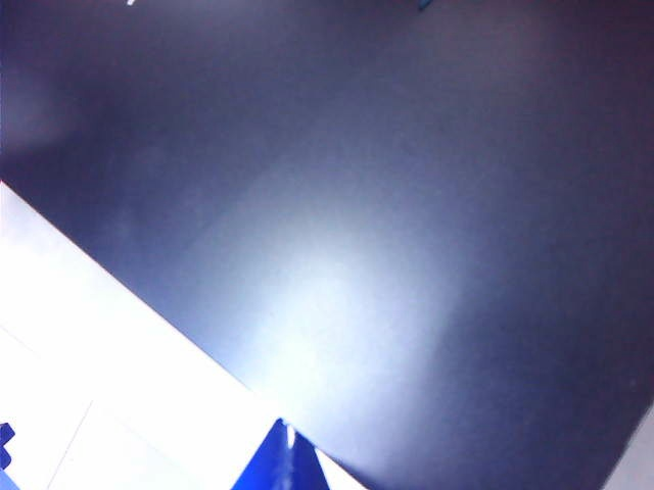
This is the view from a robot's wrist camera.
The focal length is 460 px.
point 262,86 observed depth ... 12.8 cm.
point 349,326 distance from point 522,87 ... 6.4 cm.
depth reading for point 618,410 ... 8.1 cm.
